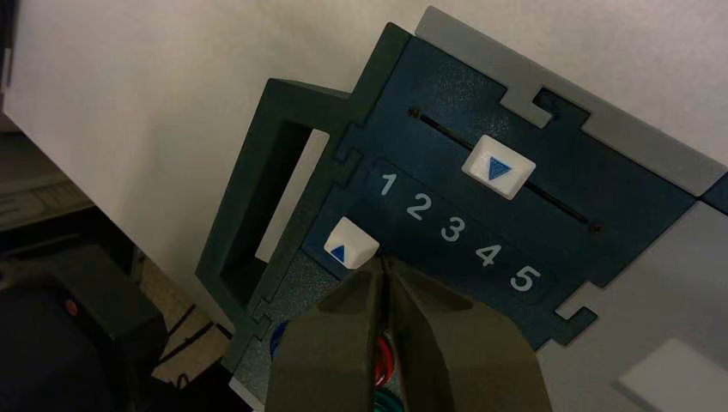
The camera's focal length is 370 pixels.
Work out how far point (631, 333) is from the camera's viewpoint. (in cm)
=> 11.9 cm
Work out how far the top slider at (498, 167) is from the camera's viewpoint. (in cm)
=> 10.8 cm
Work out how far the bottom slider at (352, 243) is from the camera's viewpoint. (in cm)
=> 14.9 cm
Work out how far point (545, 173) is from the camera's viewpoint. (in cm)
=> 11.8 cm
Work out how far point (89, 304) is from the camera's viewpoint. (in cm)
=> 21.1 cm
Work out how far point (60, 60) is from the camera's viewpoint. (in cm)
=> 33.6 cm
